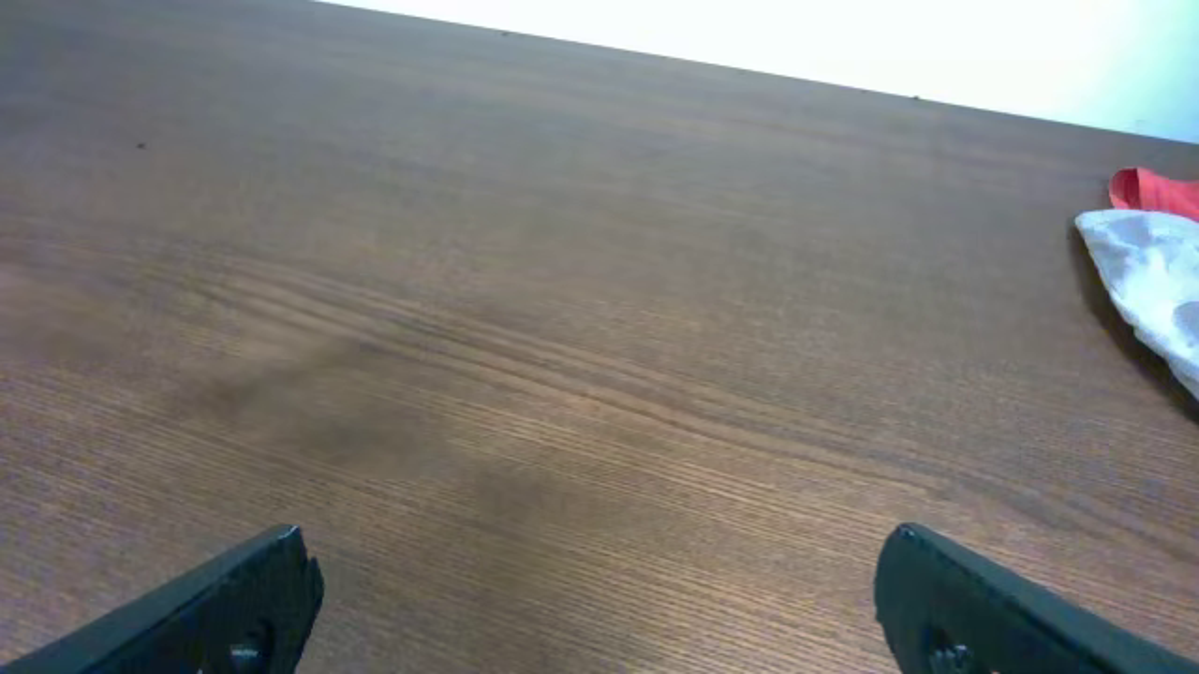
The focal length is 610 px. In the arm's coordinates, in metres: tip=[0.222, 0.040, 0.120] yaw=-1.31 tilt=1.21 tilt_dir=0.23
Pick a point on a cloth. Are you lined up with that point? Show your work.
Cloth: at (1143, 244)
Spot straight below the gripper: below the picture
Gap right in the picture: about 0.319 m
Gap up in the picture: about 0.239 m
Picture right, in the arm's axes = (cos(yaw), sin(yaw)) = (cos(-1.31), sin(-1.31)) = (0.258, -0.966)
Picture up, in the arm's axes = (-sin(yaw), cos(yaw)) = (0.966, 0.258)
Move = gap right * picture right + gap up * picture up = 0.319 * (0.258, -0.966) + 0.239 * (0.966, 0.258) = (0.313, -0.246) m
Target = tip + move = (0.222, 0.040) + (0.313, -0.246) = (0.535, -0.206) m
Length of the move = sqrt(0.313^2 + (-0.246)^2) = 0.398 m
Lined up (within 0.02 m)? 0.398 >= 0.02, so no
